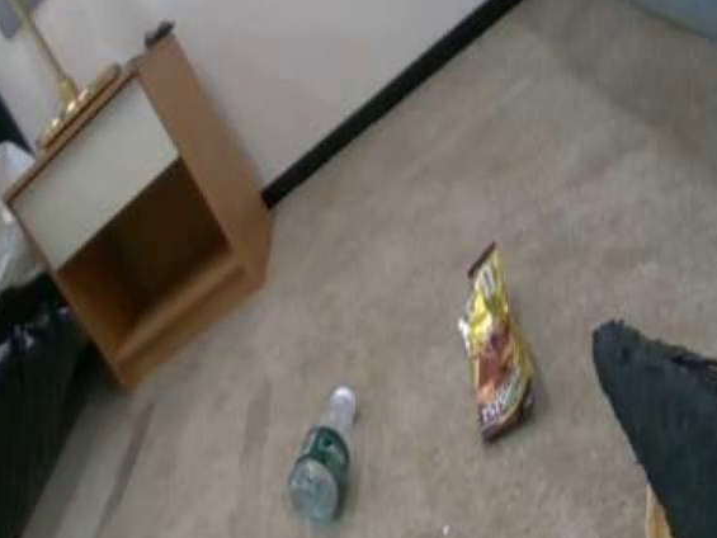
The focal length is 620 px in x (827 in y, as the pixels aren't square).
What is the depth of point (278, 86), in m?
1.631
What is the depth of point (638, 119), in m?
0.853
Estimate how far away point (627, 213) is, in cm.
73.8
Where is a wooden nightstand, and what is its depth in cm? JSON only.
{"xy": [175, 194], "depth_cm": 164.2}
